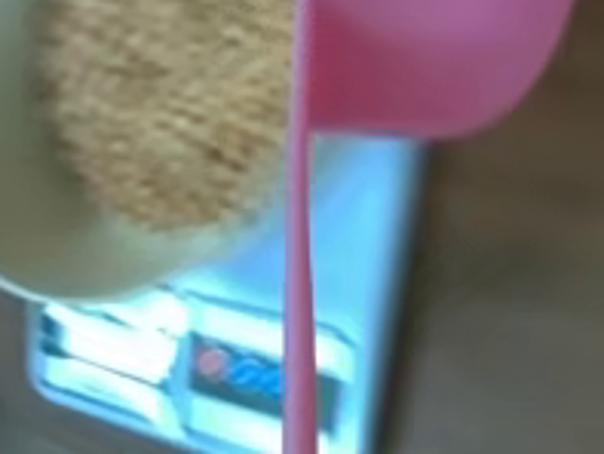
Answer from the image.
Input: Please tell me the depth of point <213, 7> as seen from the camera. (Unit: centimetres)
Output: ~32.4 centimetres
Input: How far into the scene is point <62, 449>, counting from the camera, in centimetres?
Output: ~43.1 centimetres
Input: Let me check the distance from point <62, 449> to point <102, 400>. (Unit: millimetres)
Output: ~48 millimetres
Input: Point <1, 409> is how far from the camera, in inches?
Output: ~17.6 inches
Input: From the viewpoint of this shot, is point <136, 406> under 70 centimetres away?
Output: yes
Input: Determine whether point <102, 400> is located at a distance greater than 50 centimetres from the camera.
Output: no
